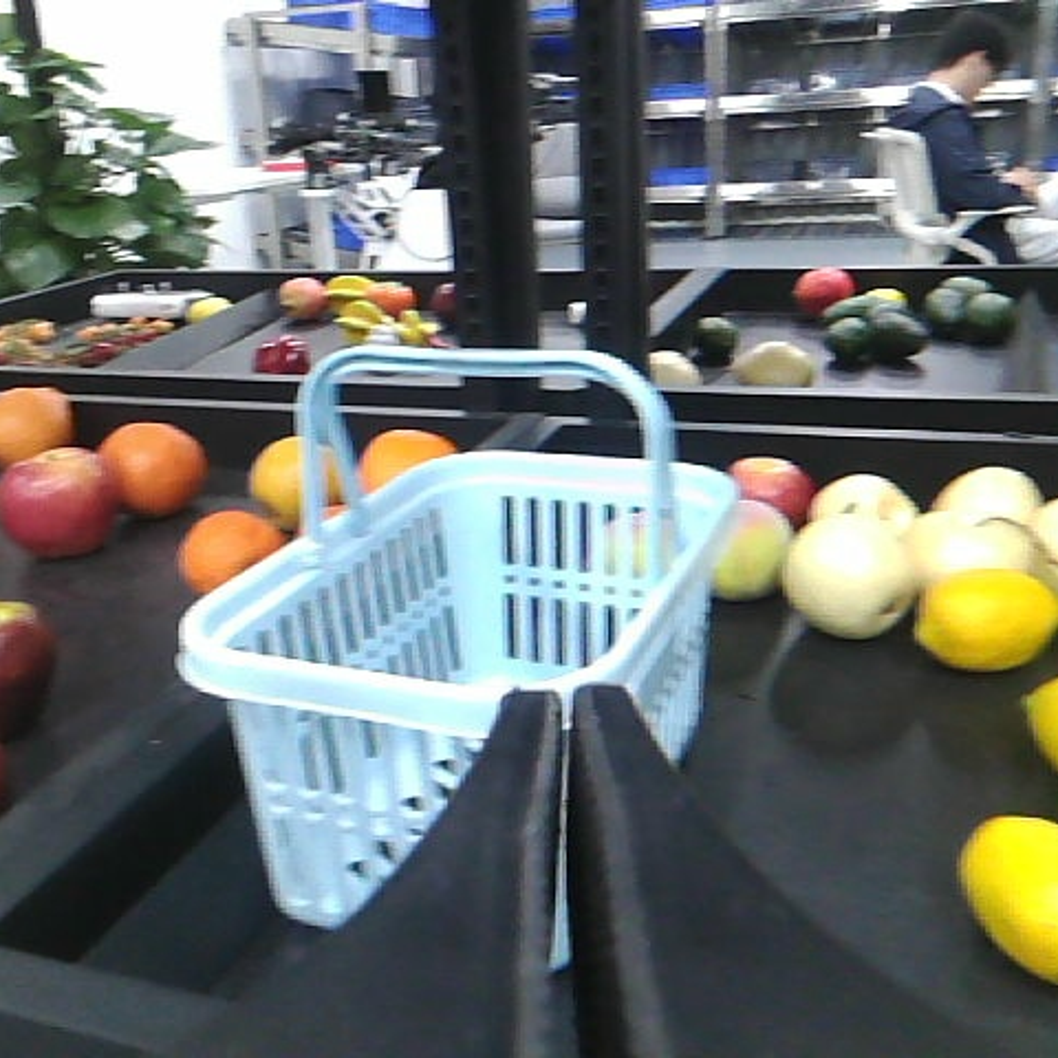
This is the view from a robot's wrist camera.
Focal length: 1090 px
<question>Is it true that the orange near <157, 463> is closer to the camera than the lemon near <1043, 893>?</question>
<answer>No</answer>
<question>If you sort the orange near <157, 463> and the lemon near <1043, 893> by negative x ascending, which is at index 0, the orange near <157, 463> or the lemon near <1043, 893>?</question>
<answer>The lemon</answer>
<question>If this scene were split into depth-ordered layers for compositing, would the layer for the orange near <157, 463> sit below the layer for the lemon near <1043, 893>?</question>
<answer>Yes</answer>
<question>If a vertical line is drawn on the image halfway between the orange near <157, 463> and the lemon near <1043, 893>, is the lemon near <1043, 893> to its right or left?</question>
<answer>Right</answer>
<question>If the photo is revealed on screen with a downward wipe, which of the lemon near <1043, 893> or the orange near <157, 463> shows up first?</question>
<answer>The orange</answer>
